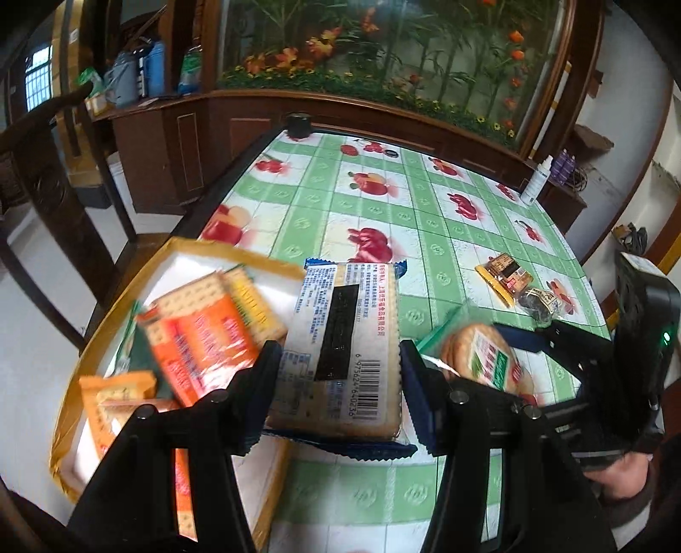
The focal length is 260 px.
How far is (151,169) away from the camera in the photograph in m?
1.103

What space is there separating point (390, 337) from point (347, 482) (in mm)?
151

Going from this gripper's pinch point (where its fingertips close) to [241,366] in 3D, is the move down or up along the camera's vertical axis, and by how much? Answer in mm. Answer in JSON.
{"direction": "down", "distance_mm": 22}

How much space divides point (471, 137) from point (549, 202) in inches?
24.84

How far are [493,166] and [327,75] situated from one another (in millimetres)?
1016

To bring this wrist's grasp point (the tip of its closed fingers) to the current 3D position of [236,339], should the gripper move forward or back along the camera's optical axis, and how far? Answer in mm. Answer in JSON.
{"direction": "forward", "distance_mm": 36}

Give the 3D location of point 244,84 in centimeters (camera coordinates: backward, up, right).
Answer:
(-96.7, 97.0, -45.8)

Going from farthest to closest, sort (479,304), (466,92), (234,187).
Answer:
1. (466,92)
2. (234,187)
3. (479,304)

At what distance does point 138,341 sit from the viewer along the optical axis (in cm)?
17.3

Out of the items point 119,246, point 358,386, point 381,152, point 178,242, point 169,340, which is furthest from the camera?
point 119,246

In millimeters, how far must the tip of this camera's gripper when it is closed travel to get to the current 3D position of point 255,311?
103

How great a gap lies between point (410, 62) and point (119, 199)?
52.18 inches

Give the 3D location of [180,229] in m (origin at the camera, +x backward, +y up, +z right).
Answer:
(-0.311, 0.070, -0.217)

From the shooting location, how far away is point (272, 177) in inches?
16.69

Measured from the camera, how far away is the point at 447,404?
6.9 centimetres

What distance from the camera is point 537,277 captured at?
1.254ft

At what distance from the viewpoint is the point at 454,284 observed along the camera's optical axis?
1.081ft

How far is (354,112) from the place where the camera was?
41.84 inches

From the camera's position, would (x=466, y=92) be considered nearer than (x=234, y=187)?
No

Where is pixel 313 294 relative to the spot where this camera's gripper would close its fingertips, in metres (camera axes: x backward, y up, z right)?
(-0.003, 0.028, -0.012)

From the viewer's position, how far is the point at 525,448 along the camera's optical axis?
0.046m

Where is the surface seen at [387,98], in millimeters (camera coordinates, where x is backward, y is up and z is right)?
(-1037, 891, 242)

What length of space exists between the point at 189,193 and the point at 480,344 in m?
1.619

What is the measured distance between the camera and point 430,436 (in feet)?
0.210

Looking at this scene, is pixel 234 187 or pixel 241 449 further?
pixel 234 187

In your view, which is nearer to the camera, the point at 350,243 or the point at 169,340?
the point at 169,340

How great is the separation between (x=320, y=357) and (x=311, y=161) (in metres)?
0.463
